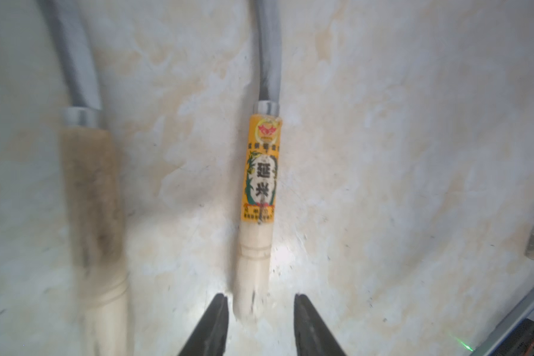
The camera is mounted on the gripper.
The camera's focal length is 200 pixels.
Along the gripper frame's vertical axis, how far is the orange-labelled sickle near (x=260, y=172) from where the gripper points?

It's 4 centimeters up in the gripper's frame.

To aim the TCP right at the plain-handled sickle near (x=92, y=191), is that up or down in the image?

Should be up.

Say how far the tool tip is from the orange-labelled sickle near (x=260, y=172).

Something like 6 centimeters.

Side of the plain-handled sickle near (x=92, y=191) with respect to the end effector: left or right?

Left, I think.

